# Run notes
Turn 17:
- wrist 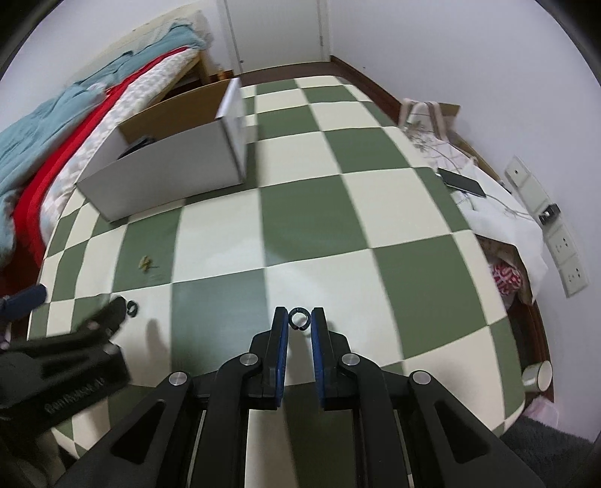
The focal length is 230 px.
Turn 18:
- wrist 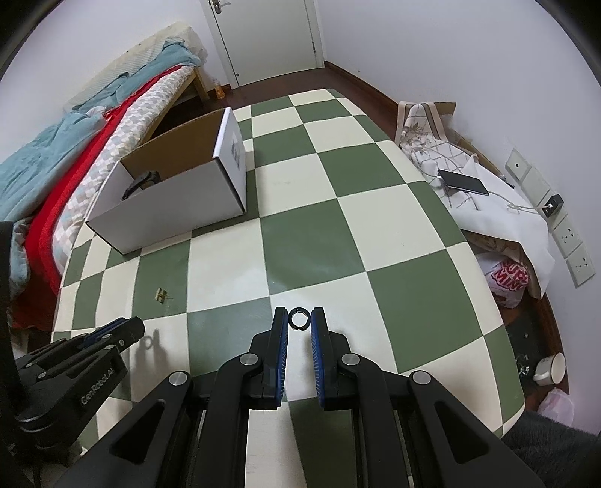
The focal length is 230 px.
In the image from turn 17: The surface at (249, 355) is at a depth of 0.075 metres.
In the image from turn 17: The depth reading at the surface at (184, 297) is 0.151 metres.
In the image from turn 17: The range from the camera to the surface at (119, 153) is 0.211 metres.
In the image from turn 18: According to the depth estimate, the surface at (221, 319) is 0.168 metres from the camera.
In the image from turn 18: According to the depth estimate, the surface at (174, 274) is 0.198 metres from the camera.
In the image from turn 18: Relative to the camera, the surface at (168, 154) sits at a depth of 0.250 metres.
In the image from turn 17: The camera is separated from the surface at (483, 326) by 0.120 metres.
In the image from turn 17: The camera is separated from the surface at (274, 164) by 0.211 metres.
